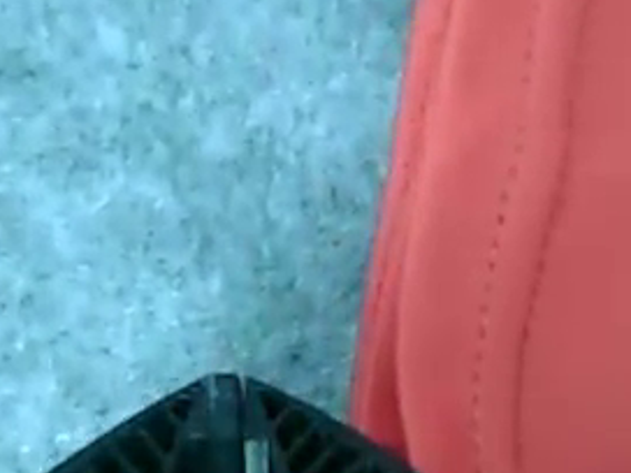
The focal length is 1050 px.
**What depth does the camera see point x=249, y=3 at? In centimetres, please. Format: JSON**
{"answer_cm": 12.3}

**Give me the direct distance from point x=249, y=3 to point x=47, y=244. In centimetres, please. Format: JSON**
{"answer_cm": 3.7}

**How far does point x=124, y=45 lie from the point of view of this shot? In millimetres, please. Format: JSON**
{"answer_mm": 122}

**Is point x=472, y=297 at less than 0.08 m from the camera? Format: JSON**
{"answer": false}

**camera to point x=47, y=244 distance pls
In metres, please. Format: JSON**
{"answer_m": 0.125}

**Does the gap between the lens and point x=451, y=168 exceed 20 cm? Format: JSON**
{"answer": false}

